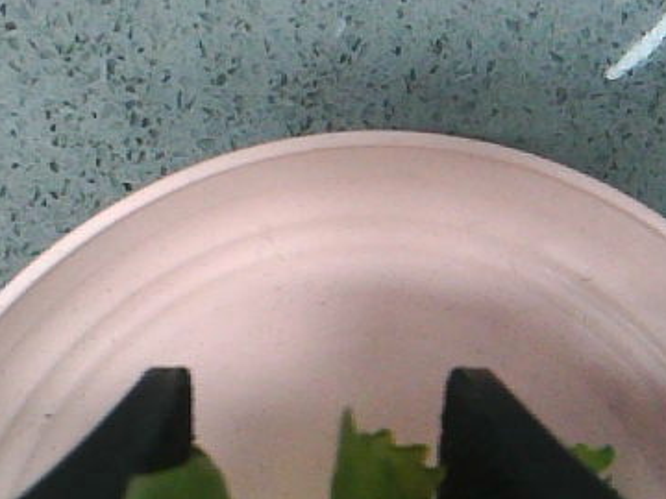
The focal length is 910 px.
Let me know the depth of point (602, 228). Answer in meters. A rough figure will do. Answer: roughly 0.20 m
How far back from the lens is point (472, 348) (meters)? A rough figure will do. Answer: roughly 0.21 m
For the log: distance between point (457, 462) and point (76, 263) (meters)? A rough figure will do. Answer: roughly 0.10 m
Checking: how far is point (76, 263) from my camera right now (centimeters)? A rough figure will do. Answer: roughly 18 cm
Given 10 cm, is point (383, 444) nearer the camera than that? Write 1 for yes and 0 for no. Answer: 0
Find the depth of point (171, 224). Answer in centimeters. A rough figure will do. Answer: roughly 19 cm
